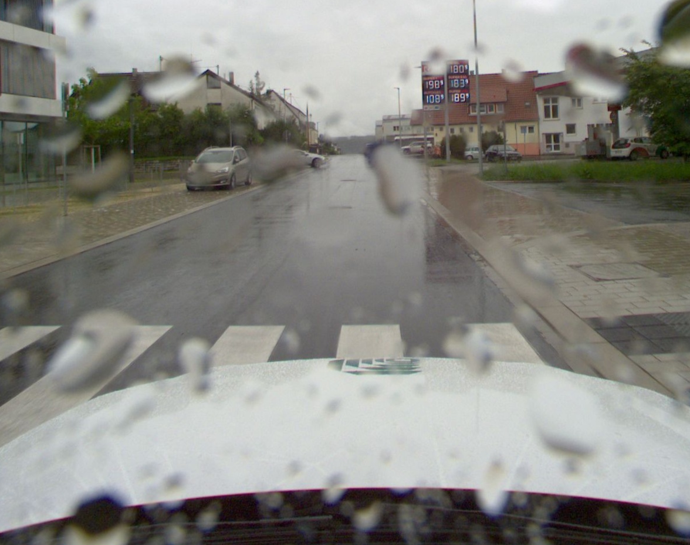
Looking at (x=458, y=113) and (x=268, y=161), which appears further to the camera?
(x=458, y=113)

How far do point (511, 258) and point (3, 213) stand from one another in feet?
43.4

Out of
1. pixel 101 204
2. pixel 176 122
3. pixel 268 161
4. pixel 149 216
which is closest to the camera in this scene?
pixel 149 216

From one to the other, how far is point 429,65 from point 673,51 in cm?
1962

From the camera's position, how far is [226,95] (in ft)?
187

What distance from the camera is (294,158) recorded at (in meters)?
44.7

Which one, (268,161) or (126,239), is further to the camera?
(268,161)

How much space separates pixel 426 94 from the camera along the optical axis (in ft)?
129

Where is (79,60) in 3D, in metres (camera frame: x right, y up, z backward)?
(-4.04, 3.16, -8.32)

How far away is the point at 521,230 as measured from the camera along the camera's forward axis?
9.75 meters

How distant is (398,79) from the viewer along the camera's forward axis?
41129 millimetres

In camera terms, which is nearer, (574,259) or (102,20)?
(574,259)

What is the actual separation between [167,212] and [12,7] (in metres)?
7.04

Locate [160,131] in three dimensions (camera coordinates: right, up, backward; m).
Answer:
(-17.70, 13.28, -53.64)

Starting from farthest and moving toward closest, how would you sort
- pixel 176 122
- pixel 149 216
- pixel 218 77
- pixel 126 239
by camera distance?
1. pixel 218 77
2. pixel 176 122
3. pixel 149 216
4. pixel 126 239

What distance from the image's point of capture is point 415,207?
142 ft

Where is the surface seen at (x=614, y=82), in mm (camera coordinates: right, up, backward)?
(16313, 11183, -32274)

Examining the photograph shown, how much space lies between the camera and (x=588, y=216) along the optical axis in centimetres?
1065

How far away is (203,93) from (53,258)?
52769 millimetres

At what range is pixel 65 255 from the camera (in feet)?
28.6

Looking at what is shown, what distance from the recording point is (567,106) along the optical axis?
194ft

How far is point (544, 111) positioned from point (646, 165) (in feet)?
139

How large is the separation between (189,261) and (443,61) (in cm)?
3528
